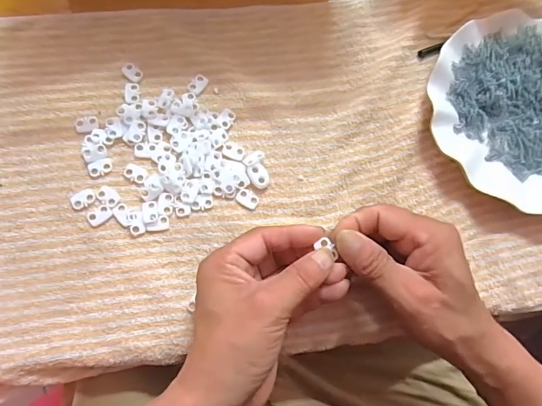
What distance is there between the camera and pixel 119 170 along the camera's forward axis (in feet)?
1.03

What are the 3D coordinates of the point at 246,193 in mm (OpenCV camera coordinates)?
(-20, -8, 325)

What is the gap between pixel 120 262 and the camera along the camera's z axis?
0.990 feet

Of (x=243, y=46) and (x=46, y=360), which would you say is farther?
(x=243, y=46)

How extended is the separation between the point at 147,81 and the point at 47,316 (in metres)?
0.20

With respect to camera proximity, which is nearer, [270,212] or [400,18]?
[270,212]

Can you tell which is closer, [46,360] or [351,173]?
[46,360]

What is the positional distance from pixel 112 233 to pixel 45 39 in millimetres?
184

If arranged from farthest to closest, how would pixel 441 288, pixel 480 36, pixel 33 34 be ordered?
pixel 480 36
pixel 33 34
pixel 441 288

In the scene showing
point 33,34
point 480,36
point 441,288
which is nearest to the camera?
point 441,288

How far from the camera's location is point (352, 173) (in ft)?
1.13

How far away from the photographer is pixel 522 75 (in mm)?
368

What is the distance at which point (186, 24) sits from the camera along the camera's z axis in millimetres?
350

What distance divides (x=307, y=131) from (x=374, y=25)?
0.13 metres

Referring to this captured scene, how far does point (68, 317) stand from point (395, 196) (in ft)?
0.92

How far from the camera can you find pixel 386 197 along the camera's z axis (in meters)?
0.34

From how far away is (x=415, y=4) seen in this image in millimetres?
386

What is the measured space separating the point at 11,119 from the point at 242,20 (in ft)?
0.72

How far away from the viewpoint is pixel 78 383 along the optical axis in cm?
30.9

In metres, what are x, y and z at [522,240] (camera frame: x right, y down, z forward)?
(0.213, 0.031, 0.347)

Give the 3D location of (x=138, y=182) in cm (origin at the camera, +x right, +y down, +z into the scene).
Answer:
(-10.8, -1.7, 31.4)

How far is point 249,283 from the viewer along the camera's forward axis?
0.830 ft

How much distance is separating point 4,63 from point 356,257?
1.076 feet
